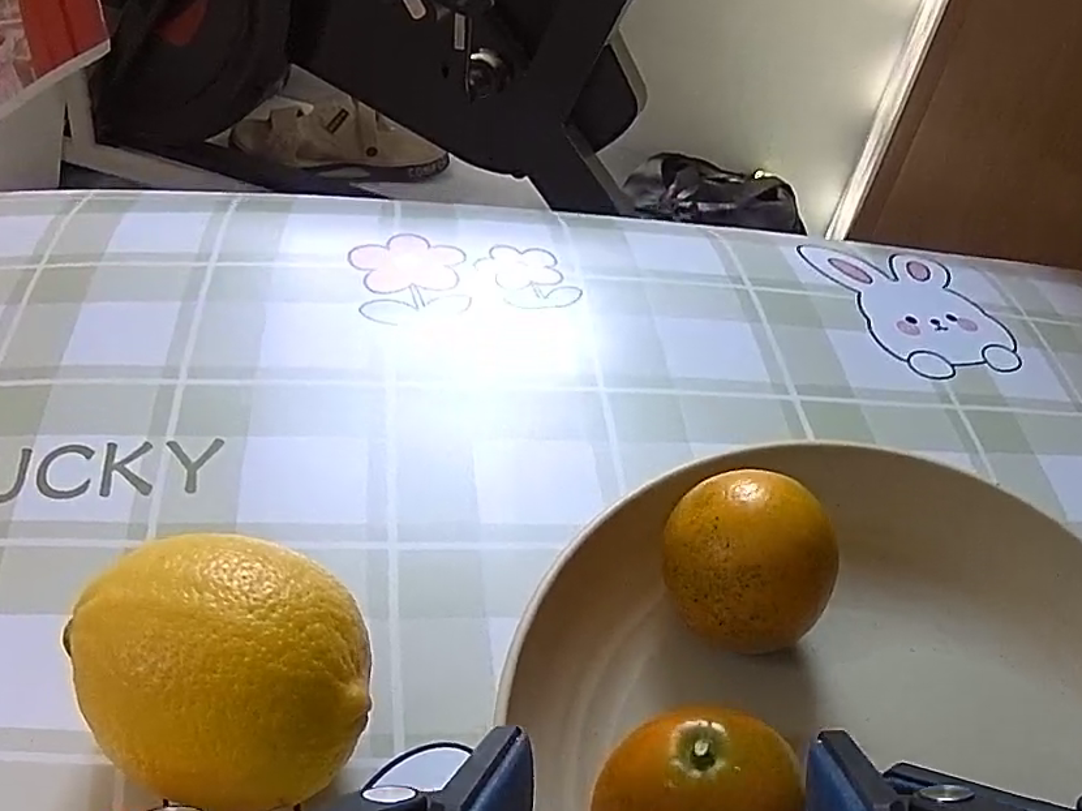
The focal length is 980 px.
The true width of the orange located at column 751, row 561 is four centimetres.
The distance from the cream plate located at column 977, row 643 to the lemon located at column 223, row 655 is nineteen centimetres.
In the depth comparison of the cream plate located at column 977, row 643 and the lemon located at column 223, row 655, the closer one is the lemon.
